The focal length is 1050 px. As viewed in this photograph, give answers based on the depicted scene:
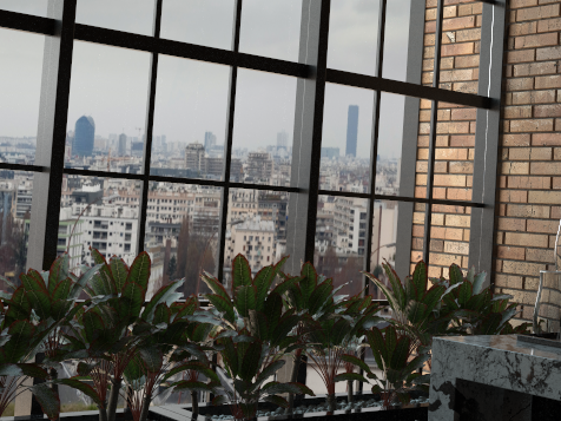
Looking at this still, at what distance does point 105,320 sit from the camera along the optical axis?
146 inches

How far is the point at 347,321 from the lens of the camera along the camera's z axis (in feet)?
13.7

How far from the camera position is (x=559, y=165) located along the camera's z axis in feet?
16.7

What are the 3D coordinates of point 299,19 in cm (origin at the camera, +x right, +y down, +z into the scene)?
(9, -86, 467)

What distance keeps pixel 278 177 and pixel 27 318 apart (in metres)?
1.50

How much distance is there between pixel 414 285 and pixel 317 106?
900mm

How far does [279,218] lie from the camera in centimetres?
465

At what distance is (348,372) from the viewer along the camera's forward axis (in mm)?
4385

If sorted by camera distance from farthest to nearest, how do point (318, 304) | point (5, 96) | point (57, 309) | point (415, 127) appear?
point (415, 127), point (318, 304), point (5, 96), point (57, 309)

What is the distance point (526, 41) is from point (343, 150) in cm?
121

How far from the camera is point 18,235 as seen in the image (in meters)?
3.92

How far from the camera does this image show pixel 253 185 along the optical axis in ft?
14.9

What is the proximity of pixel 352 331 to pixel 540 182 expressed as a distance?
145 cm

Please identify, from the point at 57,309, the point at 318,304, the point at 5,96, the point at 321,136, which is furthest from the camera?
the point at 321,136

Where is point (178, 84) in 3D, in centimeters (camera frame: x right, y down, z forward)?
(-42, -52, 431)

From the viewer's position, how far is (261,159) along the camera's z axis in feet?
15.0

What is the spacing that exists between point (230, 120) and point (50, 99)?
2.73 feet

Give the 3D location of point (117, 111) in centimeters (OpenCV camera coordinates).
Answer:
(-65, -39, 415)

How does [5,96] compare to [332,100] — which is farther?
[332,100]

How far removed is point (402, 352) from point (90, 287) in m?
1.31

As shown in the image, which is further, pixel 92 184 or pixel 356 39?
pixel 356 39

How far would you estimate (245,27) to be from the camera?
14.8ft

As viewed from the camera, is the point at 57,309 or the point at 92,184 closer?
the point at 57,309
